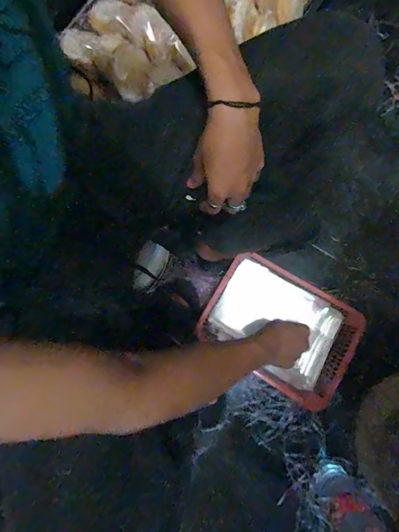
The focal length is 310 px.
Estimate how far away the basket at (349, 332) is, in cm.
62.7
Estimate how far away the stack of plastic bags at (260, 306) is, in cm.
61.9
